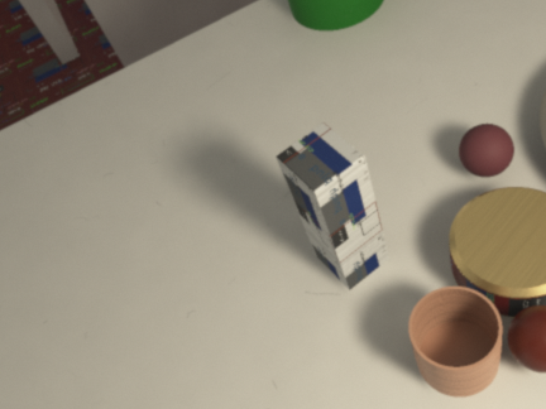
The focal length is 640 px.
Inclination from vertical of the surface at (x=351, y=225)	0°
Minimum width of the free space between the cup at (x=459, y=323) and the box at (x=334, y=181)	5.9 cm
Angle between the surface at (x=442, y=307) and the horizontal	89°
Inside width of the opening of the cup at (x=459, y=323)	4.9 cm
